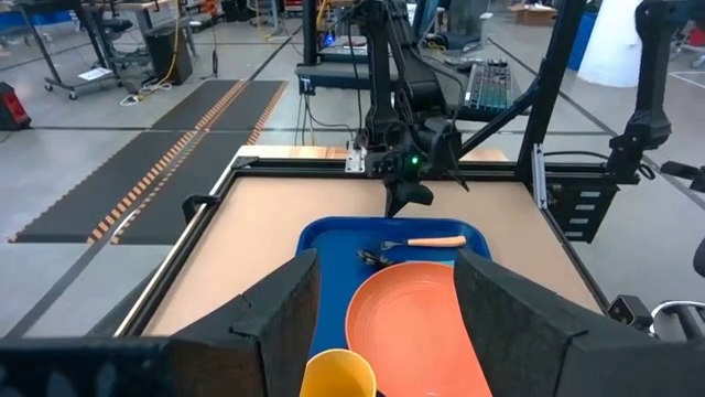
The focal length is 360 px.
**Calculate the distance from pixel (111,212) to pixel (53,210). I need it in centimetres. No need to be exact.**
42 cm.

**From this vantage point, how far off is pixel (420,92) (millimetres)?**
645 mm.

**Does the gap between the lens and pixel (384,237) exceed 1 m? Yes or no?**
No.

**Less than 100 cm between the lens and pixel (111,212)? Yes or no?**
No.

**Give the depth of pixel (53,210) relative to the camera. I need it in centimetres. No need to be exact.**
235 cm.

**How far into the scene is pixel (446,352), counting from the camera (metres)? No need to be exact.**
0.53 m.

